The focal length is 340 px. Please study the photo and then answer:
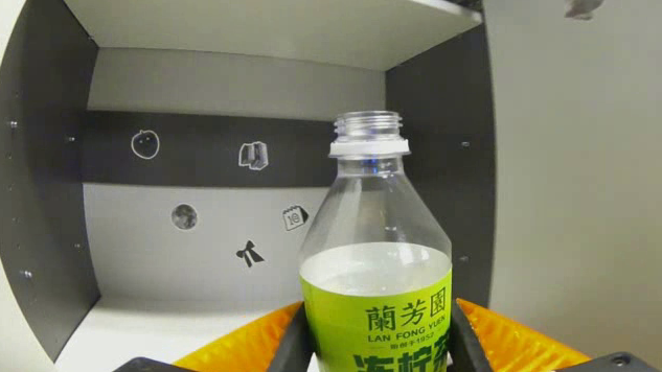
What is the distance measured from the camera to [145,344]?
33.4 centimetres

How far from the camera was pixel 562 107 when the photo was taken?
241mm

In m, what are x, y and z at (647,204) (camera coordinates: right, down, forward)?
(0.234, 0.026, 0.168)

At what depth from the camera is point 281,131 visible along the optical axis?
52.2cm

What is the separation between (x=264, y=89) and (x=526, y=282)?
0.475 m

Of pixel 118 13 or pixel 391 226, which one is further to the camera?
pixel 118 13

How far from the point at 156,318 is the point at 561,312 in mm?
512

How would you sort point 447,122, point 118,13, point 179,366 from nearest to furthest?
point 179,366 → point 118,13 → point 447,122

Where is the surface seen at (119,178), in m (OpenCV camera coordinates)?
(-0.319, -0.002, 0.433)

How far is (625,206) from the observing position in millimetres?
187

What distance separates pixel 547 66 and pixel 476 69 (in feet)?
0.388

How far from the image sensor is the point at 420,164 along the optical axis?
1.604 ft

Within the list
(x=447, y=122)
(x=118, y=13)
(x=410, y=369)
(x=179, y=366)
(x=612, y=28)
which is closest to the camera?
(x=179, y=366)

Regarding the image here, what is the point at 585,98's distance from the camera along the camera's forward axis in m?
0.216

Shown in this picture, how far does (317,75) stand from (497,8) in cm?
32.4

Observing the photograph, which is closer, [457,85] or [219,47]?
[457,85]

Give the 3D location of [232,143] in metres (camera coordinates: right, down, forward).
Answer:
(-0.152, -0.070, 0.495)

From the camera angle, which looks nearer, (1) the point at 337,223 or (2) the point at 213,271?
(1) the point at 337,223

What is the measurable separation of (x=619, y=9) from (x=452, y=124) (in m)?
0.273

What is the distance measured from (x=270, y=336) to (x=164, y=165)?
1.389ft

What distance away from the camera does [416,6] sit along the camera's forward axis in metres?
0.322

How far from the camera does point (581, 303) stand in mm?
221

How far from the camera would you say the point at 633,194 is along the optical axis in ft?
0.591
